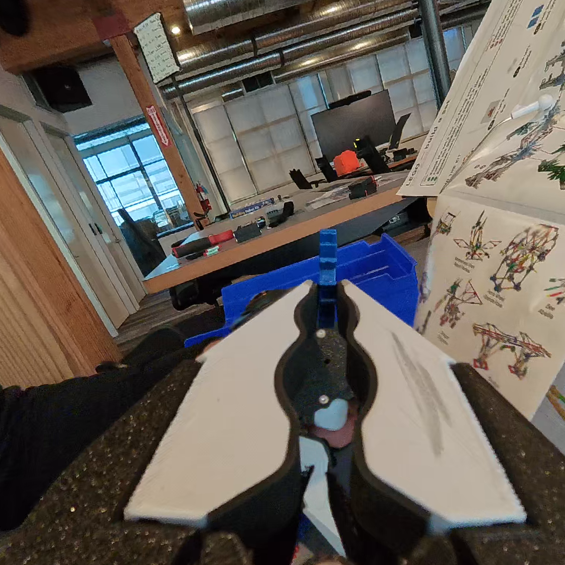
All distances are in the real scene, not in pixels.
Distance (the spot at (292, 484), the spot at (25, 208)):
923 mm.
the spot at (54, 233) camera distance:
4477 mm.
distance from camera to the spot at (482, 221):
254 mm.
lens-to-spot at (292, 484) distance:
68 mm.
